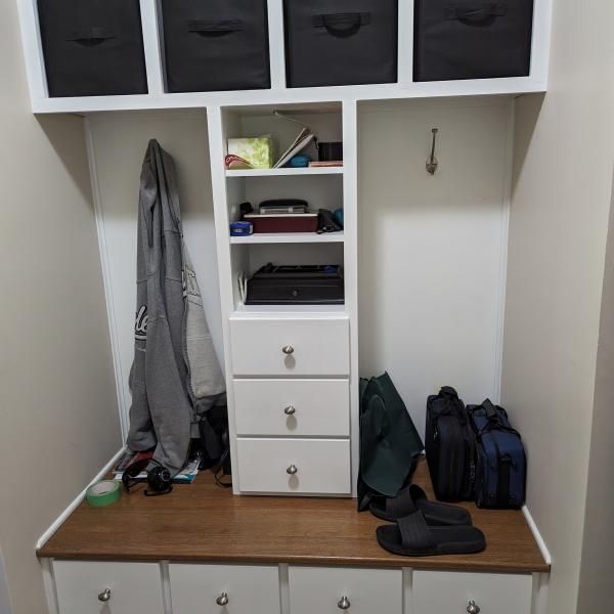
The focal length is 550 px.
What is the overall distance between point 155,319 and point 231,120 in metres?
0.79

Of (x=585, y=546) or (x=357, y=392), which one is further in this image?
(x=357, y=392)

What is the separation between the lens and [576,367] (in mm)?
1434

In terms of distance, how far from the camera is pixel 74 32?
5.72 feet

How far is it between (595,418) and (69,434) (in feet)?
5.53

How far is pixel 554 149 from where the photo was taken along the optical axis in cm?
159

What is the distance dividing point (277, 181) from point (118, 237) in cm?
69

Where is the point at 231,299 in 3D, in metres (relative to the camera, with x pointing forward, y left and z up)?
(1.95, 0.27, 0.03)

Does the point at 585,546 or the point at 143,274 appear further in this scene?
the point at 143,274

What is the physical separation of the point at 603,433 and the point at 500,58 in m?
1.11

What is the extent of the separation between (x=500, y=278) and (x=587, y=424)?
34.6 inches

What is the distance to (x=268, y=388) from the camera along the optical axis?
6.50ft

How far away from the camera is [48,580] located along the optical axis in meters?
1.83

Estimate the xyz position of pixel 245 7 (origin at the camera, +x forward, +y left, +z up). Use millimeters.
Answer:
(1688, 189, 915)

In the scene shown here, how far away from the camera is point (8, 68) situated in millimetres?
1658

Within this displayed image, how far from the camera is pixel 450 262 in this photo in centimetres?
217

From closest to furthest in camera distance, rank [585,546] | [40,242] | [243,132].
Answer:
[585,546] → [40,242] → [243,132]

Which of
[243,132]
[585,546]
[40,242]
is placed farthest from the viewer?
[243,132]

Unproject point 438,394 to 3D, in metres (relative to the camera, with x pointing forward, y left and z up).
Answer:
(2.23, -0.53, -0.35)

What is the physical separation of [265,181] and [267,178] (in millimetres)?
14

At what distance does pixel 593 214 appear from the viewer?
1.33 meters

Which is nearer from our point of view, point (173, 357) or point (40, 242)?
point (40, 242)

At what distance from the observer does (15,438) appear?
1669 millimetres
